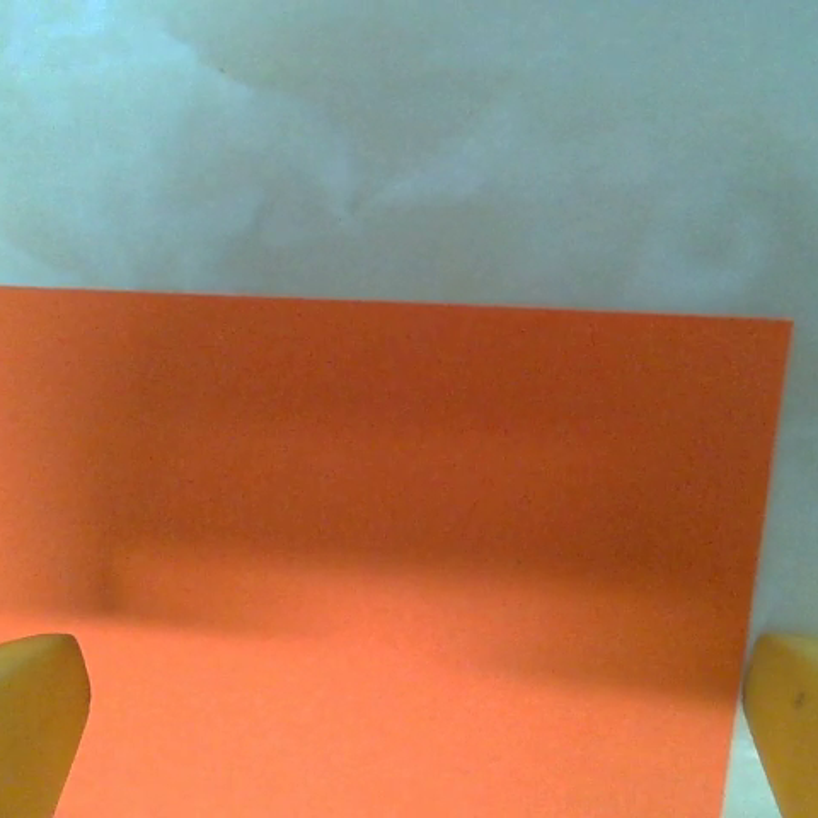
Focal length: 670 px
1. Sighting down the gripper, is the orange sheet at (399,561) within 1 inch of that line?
Yep.
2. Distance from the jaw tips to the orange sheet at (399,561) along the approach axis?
0.4 inches.
